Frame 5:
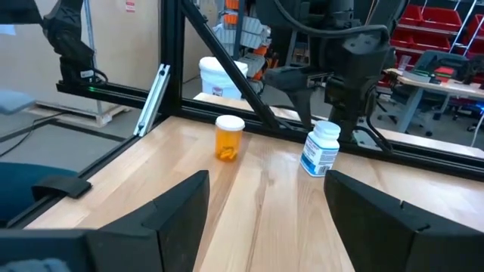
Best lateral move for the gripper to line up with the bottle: right.
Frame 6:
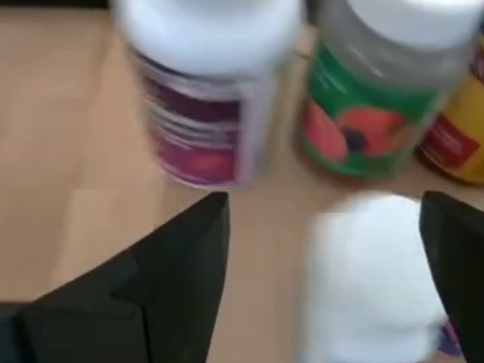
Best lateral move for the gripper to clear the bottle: left.
